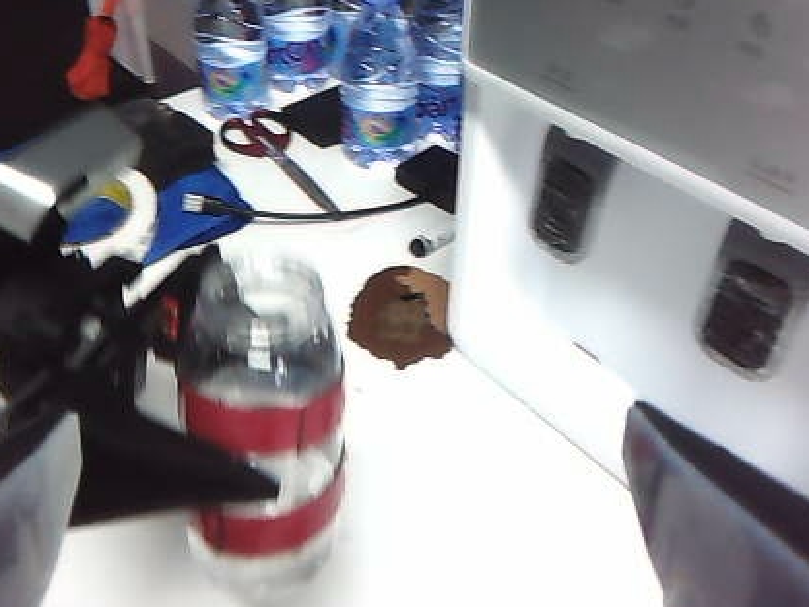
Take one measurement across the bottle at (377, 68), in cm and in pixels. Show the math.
Physical span ≈ 6.3 cm
Endpoints: (340, 68), (414, 68)
Span in the image = 414 − 340 = 74 px
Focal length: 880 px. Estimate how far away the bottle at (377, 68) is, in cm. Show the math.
Depth = focal length × physical span / span in the image = 880 × 6.3 / 74 = 74.9 cm
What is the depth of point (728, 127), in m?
0.352
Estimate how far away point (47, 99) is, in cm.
251.5
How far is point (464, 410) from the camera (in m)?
0.559
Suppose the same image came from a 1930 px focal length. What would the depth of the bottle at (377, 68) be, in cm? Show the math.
Depth = focal length × physical span / span in the image = 1930 × 6.3 / 74 = 164.3 cm
